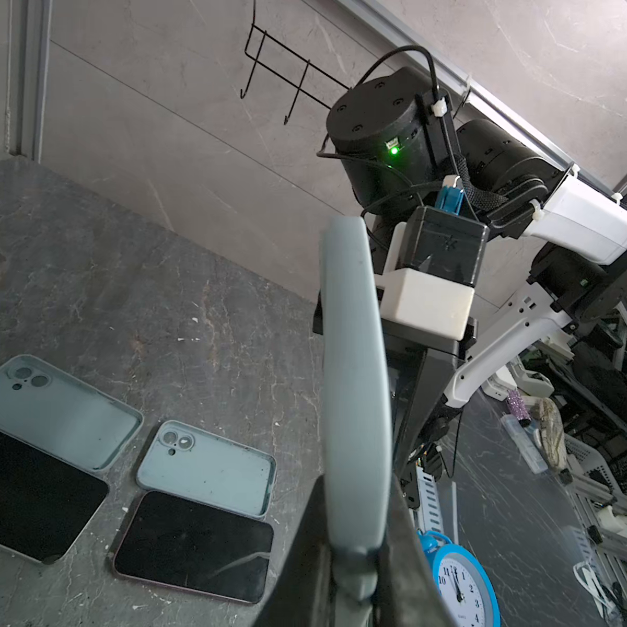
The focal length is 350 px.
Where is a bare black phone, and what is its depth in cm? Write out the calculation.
Location: (192, 547)
Edges: (126, 530), (268, 565)
Apparent size = √((268 - 126)² + (565 - 530)²) = 146 px
Real size ≈ 14.5 cm
Depth = focal length · real size / apparent size = 350 · 14.5 / 146 = 34.8 cm
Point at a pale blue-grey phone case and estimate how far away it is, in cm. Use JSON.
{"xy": [28, 399], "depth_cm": 36.8}
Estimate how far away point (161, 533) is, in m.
0.347
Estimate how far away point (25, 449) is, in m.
0.336
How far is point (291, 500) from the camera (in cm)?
44.4
